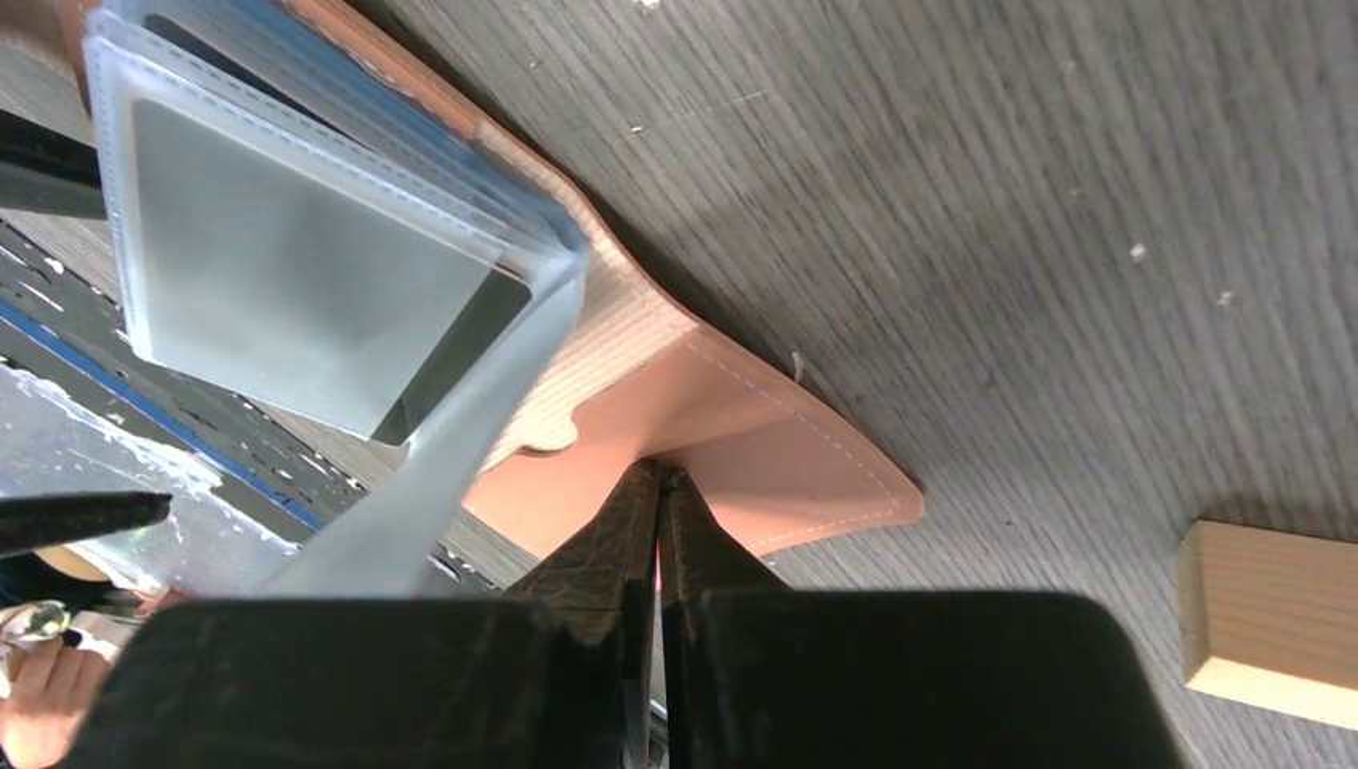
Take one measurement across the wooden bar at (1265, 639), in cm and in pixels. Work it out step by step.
True size: about 2.5 cm
Opposite edges: (1265, 531), (1265, 708)
Size in pixels = 708 - 531 = 177 px
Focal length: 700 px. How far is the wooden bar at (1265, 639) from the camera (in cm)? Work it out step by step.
Depth = focal length * true size / size in pixels = 700 * 2.5 / 177 = 9.9 cm
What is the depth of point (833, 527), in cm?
14.2
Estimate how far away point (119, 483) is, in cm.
34.5
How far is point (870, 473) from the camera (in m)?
0.125
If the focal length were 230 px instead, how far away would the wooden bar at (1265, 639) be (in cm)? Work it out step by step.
Depth = focal length * true size / size in pixels = 230 * 2.5 / 177 = 3.2 cm
